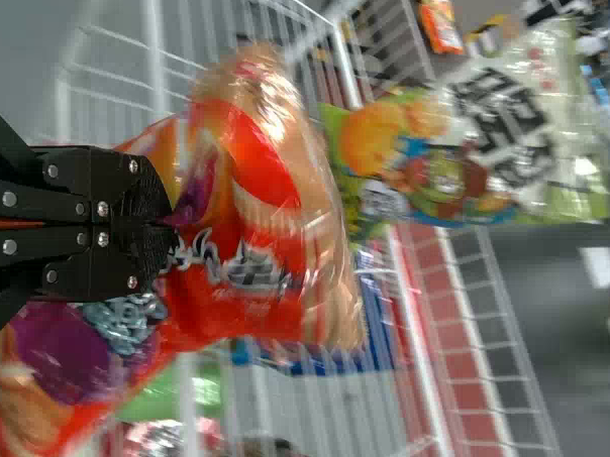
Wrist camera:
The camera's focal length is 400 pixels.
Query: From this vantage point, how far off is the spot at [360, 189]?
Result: It's roughly 0.345 metres from the lens.
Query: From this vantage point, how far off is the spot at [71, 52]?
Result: It's roughly 0.481 metres from the lens.
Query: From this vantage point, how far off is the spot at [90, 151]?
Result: It's roughly 0.128 metres from the lens.
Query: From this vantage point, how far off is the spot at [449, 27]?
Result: It's roughly 1.410 metres from the lens.
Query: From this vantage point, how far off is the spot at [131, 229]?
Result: It's roughly 0.150 metres from the lens.
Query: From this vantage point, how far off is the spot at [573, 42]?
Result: It's roughly 0.301 metres from the lens.
